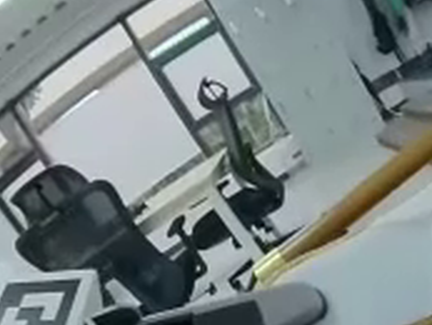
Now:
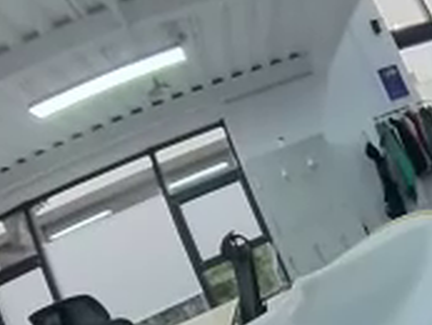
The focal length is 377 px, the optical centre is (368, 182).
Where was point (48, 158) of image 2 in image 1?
[20, 50]
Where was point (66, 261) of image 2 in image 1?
[61, 146]
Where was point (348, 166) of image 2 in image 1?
[330, 0]
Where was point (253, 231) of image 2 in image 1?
[239, 82]
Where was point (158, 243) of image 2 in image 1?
[148, 112]
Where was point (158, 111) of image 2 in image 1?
out of view
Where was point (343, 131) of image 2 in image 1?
out of view
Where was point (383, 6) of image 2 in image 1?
out of view
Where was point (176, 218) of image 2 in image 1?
[161, 84]
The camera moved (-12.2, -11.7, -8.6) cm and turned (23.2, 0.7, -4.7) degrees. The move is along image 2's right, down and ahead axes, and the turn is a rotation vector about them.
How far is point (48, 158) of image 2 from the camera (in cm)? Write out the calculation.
In image 1: (20, 50)
Lens distortion: too large to triangulate
Depth by eye ≈ 351.2 cm
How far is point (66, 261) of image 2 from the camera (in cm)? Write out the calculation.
In image 1: (61, 146)
Lens distortion: too large to triangulate
Depth by eye ≈ 366.2 cm
